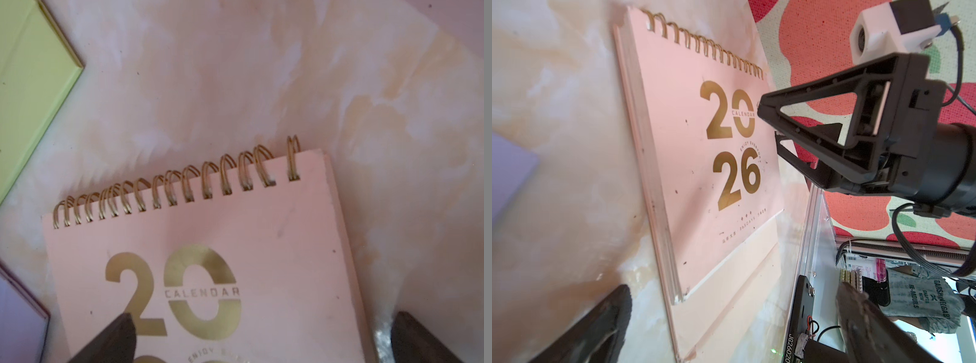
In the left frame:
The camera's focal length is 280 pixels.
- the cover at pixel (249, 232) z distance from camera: 10 centimetres
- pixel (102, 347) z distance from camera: 8 centimetres
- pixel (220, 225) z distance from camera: 10 centimetres
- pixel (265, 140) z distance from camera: 11 centimetres
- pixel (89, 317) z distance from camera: 15 centimetres
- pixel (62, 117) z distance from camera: 15 centimetres
